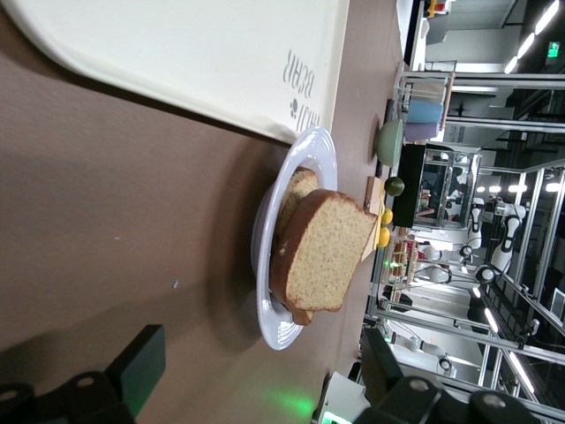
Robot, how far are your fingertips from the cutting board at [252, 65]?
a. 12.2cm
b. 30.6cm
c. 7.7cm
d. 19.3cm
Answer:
d
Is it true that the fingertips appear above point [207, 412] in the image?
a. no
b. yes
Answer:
b
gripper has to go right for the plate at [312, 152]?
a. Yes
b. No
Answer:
a
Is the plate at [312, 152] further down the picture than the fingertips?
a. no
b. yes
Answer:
a
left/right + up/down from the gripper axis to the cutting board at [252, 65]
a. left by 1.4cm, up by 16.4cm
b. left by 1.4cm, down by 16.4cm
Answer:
a
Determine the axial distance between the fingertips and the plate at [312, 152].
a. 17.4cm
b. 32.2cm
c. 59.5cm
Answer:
a
